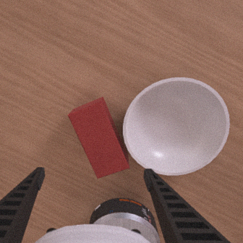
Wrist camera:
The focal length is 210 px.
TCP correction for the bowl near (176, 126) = Right 8.9 centimetres, up 0.6 centimetres
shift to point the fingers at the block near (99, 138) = Right 0.5 centimetres, up 0.2 centimetres
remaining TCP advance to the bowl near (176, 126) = 7.5 centimetres
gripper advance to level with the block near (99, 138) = 5.4 centimetres
